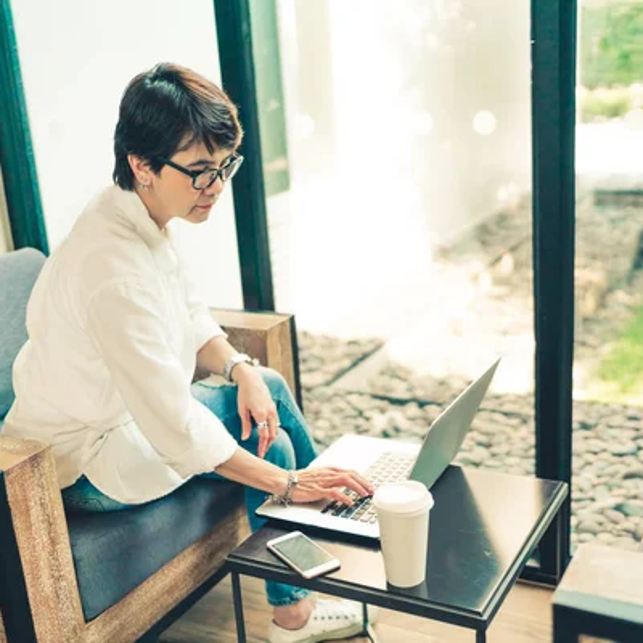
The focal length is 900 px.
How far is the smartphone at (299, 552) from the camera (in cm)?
145.9
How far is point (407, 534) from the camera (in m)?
1.32
